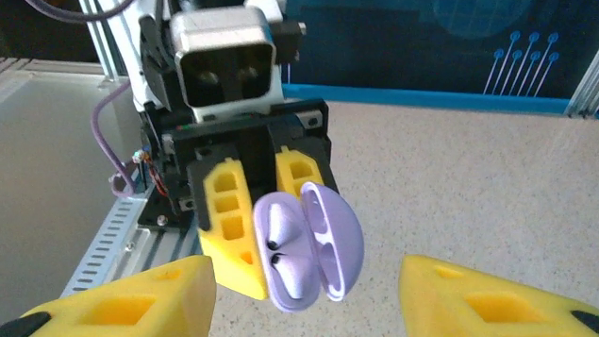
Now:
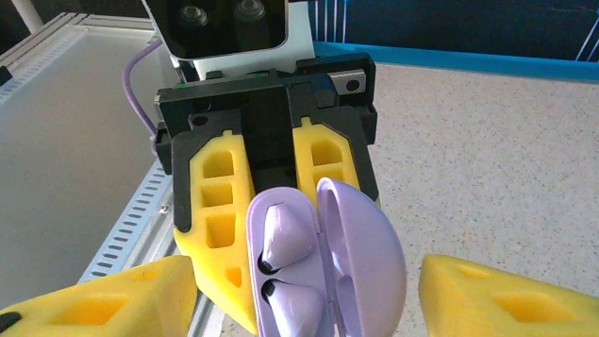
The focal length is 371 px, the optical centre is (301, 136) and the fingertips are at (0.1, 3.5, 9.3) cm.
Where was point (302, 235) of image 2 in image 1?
[294, 222]
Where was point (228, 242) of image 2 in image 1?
[239, 235]
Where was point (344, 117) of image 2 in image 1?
[311, 144]
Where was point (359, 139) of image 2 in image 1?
[323, 159]
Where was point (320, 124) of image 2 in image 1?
[295, 149]
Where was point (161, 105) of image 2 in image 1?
[175, 142]
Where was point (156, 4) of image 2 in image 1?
[186, 72]
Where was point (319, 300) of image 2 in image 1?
[309, 264]
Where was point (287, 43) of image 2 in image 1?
[267, 94]
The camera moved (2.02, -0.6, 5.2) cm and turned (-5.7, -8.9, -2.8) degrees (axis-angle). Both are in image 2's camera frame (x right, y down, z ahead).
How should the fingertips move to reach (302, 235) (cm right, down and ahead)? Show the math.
In image 1: (294, 222)
Lens distortion: small
Without the rotation = (294, 222) rotated by (5.7, 8.9, 2.8) degrees = (348, 185)
Disparity in y = 185 - 235 = -50 px
Pixels from centre = 185 - 136 = 49 px
Depth = (focal length · move down - pixels from centre · move ahead) / disparity = (371 · (-0.6) - 49 · 5.2) / (-50) = (-222.6 - 254.8) / (-50) = -477.4 / (-50) = 9.5 cm
Right of the camera = (x - centre x) · depth / focal length = (302 - 301) · 9.5 / 371 = 0.0 cm
Down from the camera = (y - centre y) · depth / focal length = (235 - 136) · 9.5 / 371 = 2.5 cm
Offset = (right, down, depth) - fingertips = (0.0, 2.5, 9.5) - (0.1, 3.5, 9.3) = (-0.1, -1.0, 0.2) cm
Is that point where the fingertips would close? maybe
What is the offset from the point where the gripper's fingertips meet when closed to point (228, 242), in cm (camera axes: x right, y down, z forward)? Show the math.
In image 1: (239, 235)
Lens distortion: small
Without the rotation = (239, 235) rotated by (5.7, 8.9, 2.8) degrees = (294, 194)
Disparity in x = 294 - 228 = 66 px
Pixels from centre = 294 - 301 = -7 px
Depth = (focal length · move right - pixels from centre · move ahead) / disparity = (371 · 2.02 - (-7) · 5.2) / 66 = (749.42 - (-36.4)) / 66 = 785.82 / 66 = 11.9 cm
Right of the camera = (x - centre x) · depth / focal length = (228 - 301) · 11.9 / 371 = -2.3 cm
Down from the camera = (y - centre y) · depth / focal length = (242 - 136) · 11.9 / 371 = 3.4 cm
Offset = (right, down, depth) - fingertips = (-2.3, 3.4, 11.9) - (0.1, 3.5, 9.3) = (-2.4, -0.1, 2.6) cm
Is that point where the fingertips would close? no
